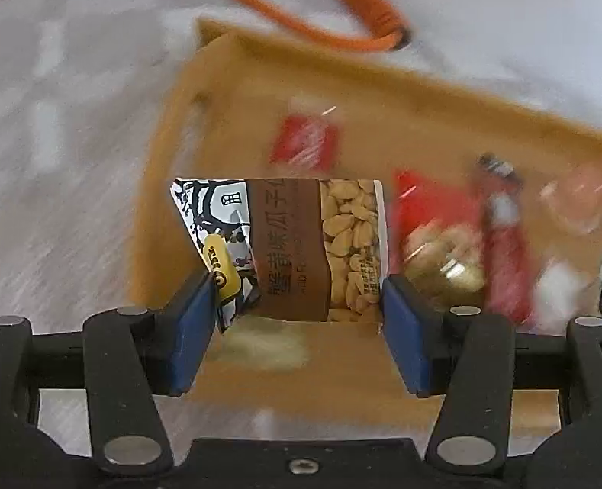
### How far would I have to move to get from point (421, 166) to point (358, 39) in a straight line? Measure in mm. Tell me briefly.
My estimate is 143 millimetres.

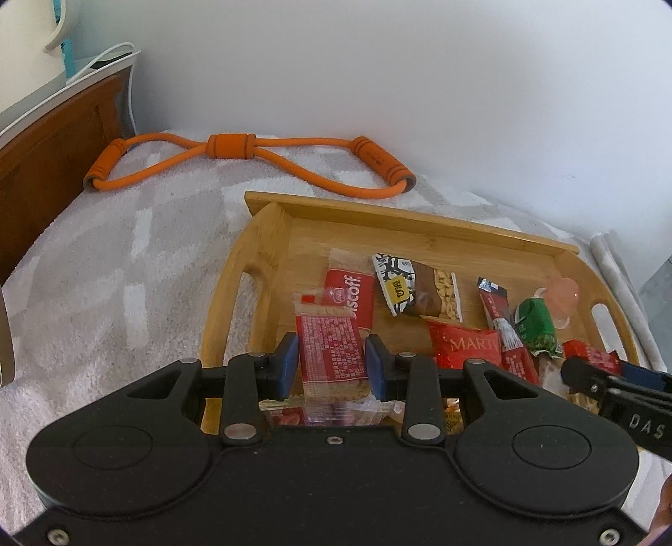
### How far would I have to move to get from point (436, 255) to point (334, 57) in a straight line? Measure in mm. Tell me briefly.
My estimate is 280 millimetres.

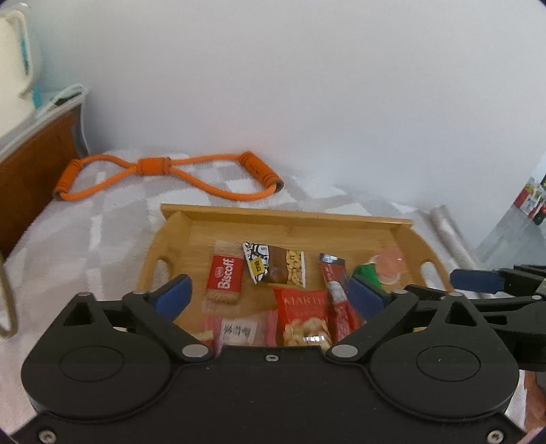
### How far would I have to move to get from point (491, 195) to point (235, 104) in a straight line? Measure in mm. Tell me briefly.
My estimate is 599 millimetres.

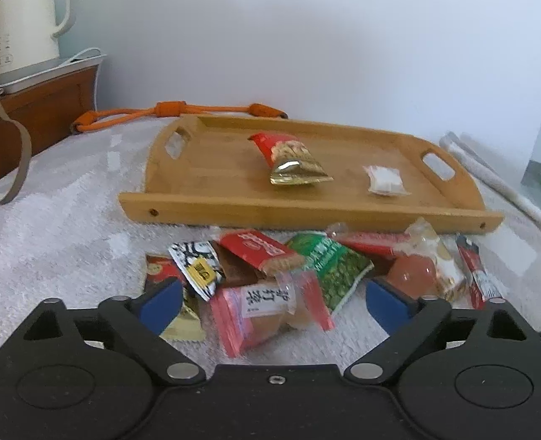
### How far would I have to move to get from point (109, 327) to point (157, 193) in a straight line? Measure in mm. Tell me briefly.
My estimate is 198 millimetres.

